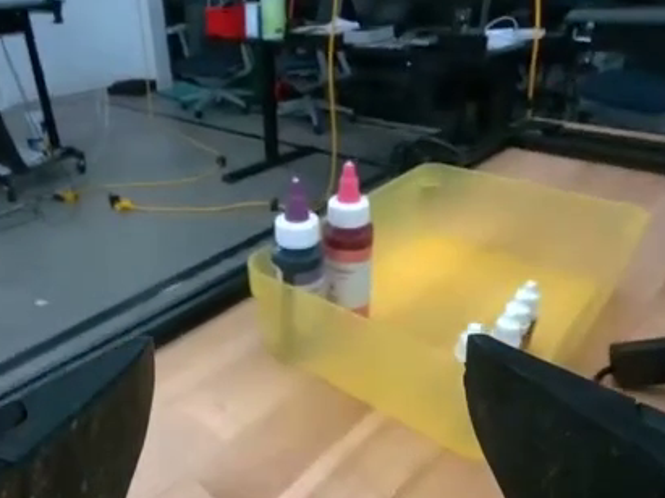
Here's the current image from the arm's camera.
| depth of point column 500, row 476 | 95 mm |
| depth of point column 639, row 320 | 414 mm |
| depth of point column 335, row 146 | 3276 mm |
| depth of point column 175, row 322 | 380 mm |
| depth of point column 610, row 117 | 2376 mm |
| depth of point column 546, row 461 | 83 mm |
